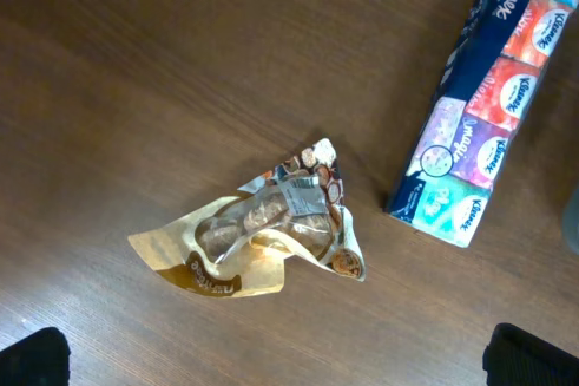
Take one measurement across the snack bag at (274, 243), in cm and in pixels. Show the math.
Real size: about 16.3 cm
Opposite edges: (186, 288), (346, 208)
Apparent size = sqrt((346 - 186)^2 + (288 - 208)^2) = 179 px
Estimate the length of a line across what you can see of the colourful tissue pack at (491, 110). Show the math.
Real size: about 7.4 cm
Opposite edges: (438, 87), (520, 124)
Apparent size = sqrt((520 - 438)^2 + (124 - 87)^2) = 90 px
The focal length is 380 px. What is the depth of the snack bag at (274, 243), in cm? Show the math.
Distance from the camera = focal length * real size / apparent size = 380 * 16.3 / 179 = 34.6 cm
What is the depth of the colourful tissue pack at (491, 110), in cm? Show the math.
Distance from the camera = focal length * real size / apparent size = 380 * 7.4 / 90 = 31.2 cm
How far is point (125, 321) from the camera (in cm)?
41.1
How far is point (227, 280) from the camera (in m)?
0.356
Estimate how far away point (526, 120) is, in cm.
37.2
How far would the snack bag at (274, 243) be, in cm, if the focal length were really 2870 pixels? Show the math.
Distance from the camera = focal length * real size / apparent size = 2870 * 16.3 / 179 = 261.3 cm
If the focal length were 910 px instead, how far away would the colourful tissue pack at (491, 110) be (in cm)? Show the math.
Distance from the camera = focal length * real size / apparent size = 910 * 7.4 / 90 = 74.8 cm
